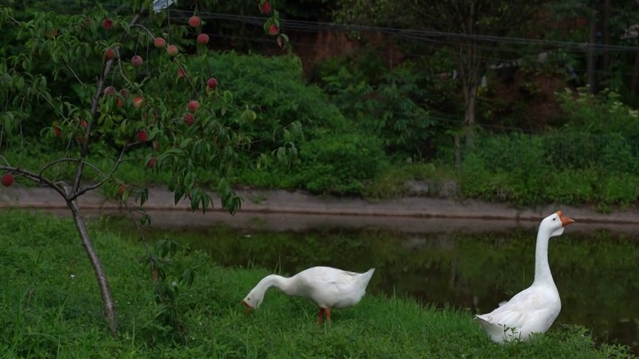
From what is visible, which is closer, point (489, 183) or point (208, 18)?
point (489, 183)

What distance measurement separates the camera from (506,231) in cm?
1847

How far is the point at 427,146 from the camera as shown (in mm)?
23337

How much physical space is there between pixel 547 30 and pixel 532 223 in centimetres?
858

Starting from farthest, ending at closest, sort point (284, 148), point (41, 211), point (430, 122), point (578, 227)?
1. point (430, 122)
2. point (578, 227)
3. point (41, 211)
4. point (284, 148)

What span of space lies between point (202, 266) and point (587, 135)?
511 inches

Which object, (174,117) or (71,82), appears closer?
(174,117)

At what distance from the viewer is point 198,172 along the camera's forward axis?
22.5 ft

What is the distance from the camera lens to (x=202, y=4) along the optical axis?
2643 cm

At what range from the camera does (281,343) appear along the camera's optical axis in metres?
6.95

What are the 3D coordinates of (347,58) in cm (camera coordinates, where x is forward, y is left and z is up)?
(2641, -75, 322)

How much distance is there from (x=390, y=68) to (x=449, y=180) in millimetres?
5928

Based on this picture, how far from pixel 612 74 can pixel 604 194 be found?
21.7 ft

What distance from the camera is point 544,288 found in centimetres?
846

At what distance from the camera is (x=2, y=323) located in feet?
21.1

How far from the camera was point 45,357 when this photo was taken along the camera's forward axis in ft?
20.3

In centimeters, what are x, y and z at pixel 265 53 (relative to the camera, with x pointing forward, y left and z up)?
(2750, 148, 346)

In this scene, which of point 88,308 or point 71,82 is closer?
point 88,308

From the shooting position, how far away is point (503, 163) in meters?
20.7

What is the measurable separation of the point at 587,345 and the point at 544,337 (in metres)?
0.40

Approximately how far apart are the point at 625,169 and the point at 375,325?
13.7 m

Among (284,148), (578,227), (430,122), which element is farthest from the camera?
(430,122)

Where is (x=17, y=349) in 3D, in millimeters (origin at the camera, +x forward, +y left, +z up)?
(6179, 1843, -1043)
